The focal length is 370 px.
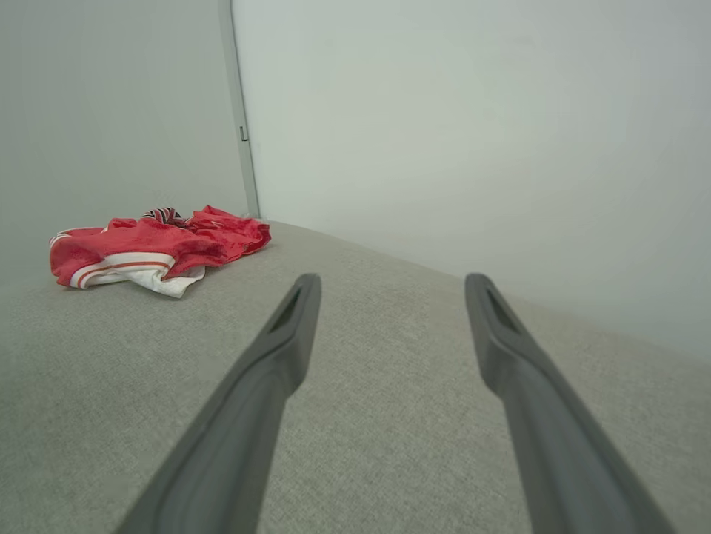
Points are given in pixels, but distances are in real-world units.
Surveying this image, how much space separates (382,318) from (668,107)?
405 mm

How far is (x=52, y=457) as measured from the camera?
0.223 m

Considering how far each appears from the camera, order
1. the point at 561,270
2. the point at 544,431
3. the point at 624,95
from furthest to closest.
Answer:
the point at 561,270 > the point at 624,95 > the point at 544,431

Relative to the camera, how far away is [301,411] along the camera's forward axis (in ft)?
0.791

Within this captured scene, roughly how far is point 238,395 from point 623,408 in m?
0.277

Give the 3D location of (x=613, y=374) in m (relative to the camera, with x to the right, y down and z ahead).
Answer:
(0.205, 0.086, 0.267)

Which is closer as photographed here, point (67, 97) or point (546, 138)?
point (546, 138)

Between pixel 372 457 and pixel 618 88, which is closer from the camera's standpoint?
pixel 372 457

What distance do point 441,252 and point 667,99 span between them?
0.379 meters

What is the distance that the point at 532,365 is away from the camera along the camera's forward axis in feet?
0.227

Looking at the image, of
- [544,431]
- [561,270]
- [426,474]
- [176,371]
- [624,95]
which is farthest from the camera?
[561,270]

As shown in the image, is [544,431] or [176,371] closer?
[544,431]

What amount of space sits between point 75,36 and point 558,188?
839 millimetres

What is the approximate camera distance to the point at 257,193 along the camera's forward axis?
991 mm

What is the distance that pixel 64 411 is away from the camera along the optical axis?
0.253 m

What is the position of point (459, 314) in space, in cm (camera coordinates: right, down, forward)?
(10.3, 4.6, 34.9)

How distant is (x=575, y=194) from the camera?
46.6cm

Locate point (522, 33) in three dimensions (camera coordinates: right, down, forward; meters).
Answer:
(0.220, -0.309, 0.449)

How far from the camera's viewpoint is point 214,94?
0.839m

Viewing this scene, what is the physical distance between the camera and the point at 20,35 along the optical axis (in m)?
0.588

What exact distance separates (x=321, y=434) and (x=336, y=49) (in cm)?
66.4

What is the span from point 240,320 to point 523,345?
0.300m

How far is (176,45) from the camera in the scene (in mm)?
755
